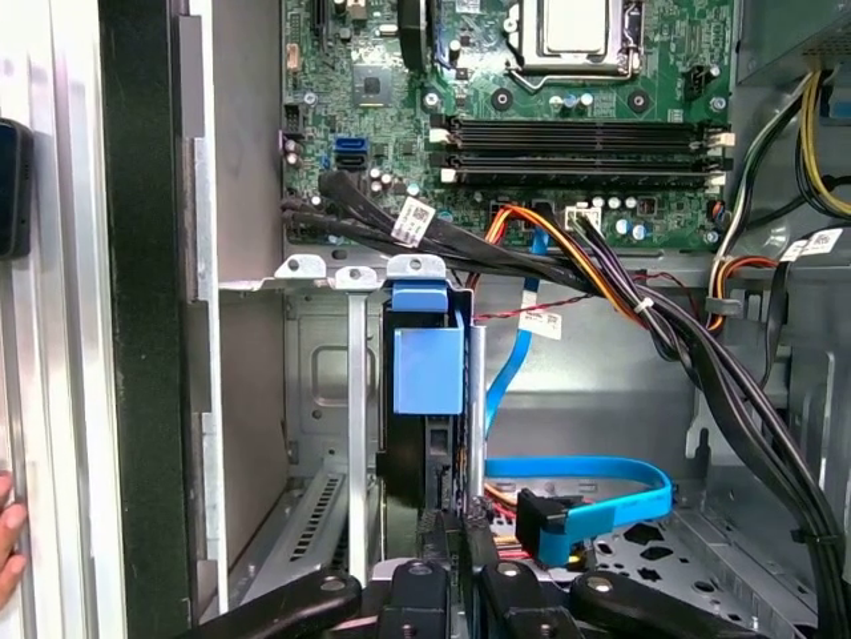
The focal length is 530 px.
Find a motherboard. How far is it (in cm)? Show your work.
Pixel: (556, 107)
Endpoints: (283, 125), (728, 125)
Span in the image = 728 - 283 = 445 px
True span ≈ 23.7 cm
Distance = focal length · true span / span in the image = 530 · 23.7 / 445 = 28.2 cm
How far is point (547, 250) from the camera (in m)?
0.258
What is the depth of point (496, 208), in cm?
27.2
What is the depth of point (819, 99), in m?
0.295
